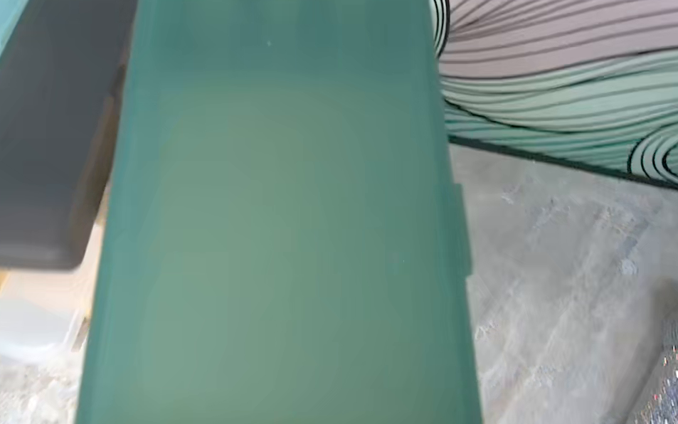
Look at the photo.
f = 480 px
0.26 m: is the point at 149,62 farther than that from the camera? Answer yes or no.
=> no
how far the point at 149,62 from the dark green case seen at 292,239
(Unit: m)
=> Best guess: 0.053 m.
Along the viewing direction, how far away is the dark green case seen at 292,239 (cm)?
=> Maybe 9.8 cm.
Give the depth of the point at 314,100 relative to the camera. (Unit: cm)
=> That's 11.0 cm.
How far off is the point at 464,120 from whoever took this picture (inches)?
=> Around 21.9 in.
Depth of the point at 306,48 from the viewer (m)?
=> 0.114 m from the camera.
